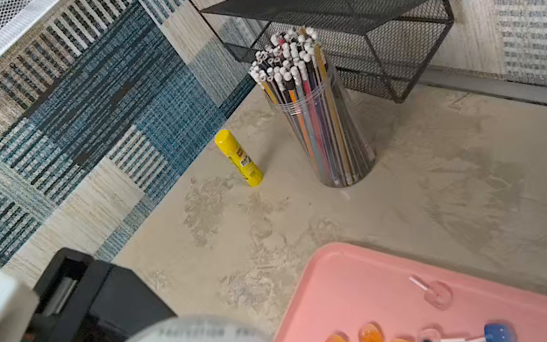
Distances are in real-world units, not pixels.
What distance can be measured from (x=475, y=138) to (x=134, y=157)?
0.539 meters

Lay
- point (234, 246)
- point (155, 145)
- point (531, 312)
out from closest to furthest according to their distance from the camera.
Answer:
point (531, 312)
point (234, 246)
point (155, 145)

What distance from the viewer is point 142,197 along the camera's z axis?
79.8 centimetres

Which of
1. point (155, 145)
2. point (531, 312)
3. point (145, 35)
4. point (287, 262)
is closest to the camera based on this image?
point (531, 312)

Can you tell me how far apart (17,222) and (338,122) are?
52.7 cm

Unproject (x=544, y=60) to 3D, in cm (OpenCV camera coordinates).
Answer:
(30.3, -12.0, 51.9)

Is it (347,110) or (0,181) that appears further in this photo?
(0,181)

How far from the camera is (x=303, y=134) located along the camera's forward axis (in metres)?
0.520

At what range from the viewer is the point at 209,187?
70.1cm

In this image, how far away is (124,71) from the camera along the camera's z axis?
27.77 inches

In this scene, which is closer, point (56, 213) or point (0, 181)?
point (0, 181)

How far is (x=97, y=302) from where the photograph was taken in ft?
0.523

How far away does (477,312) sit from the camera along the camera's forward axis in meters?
0.419

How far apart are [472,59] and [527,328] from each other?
0.320 m

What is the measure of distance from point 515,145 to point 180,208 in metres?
0.470

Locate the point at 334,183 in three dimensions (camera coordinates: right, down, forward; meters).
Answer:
(0.075, 0.012, 0.572)

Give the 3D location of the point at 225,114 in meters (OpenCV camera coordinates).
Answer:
(-0.102, -0.110, 0.868)

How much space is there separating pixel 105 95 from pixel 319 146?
387mm

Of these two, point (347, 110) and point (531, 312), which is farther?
point (347, 110)

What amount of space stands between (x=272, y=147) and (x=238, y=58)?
15.2 centimetres

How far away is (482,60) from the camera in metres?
0.570

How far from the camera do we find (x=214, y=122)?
0.855 meters

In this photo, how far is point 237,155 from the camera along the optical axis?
61.2 centimetres
